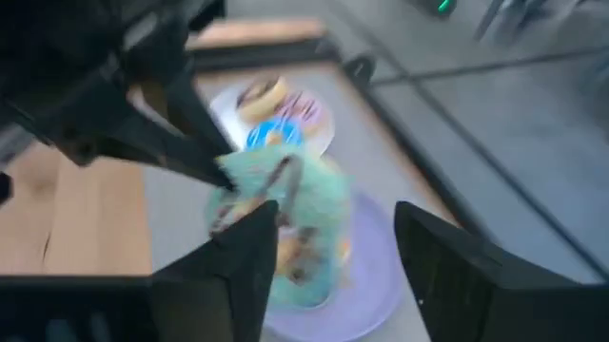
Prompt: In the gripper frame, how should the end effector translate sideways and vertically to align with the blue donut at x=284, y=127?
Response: Left by 0.04 m and down by 0.04 m.

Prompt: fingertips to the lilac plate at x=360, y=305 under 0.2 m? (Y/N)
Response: N.

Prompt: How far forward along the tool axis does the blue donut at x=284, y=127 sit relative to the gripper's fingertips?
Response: 0.33 m.

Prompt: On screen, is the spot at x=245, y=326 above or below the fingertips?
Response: Below.

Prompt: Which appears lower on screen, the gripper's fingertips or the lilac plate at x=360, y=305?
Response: The lilac plate at x=360, y=305.

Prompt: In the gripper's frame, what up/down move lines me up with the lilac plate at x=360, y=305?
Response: Down by 0.19 m.

